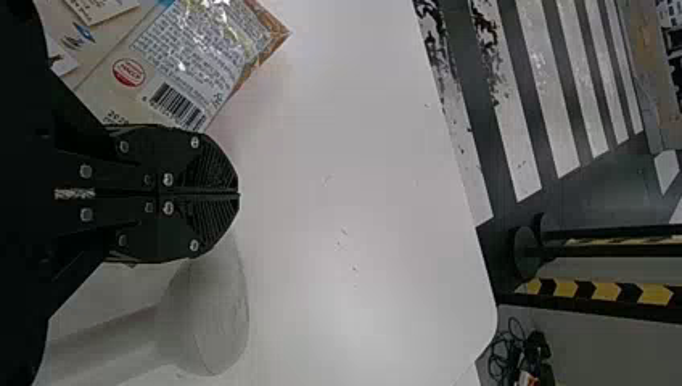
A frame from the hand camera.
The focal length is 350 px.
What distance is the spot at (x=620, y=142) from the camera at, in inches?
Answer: 153.0
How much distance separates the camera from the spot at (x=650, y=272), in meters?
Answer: 1.783
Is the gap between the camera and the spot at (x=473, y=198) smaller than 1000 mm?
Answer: No.
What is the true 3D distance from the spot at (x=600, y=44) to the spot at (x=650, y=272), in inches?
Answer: 128.6
